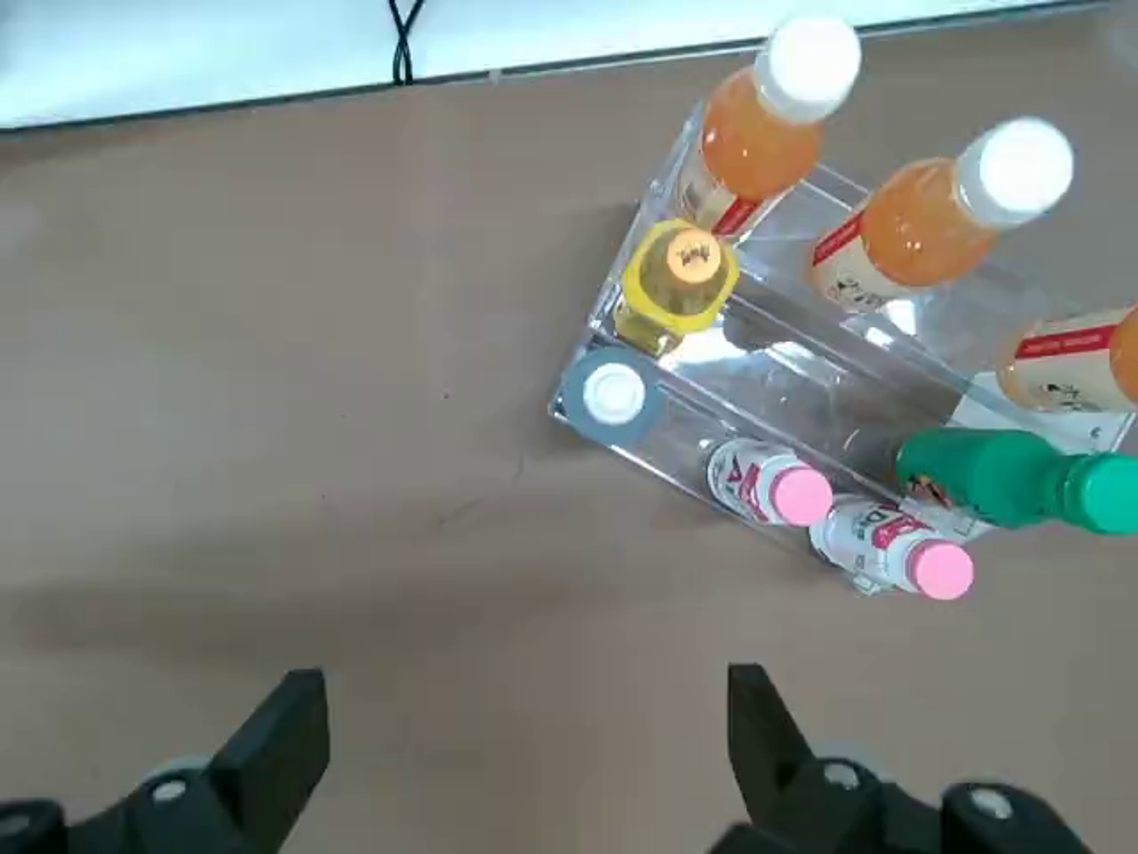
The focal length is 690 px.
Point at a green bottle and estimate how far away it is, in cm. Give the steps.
Pixel: (1005, 475)
Edges: (1015, 527), (1020, 432)
Span in the image = √((1020 − 1015)² + (527 − 432)²) = 95 px
Physical span ≈ 6.2 cm
Distance = focal length × physical span ÷ span in the image = 690 × 6.2 ÷ 95 = 45.0 cm
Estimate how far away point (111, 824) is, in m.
0.093
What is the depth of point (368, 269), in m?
0.663
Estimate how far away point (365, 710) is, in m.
0.671
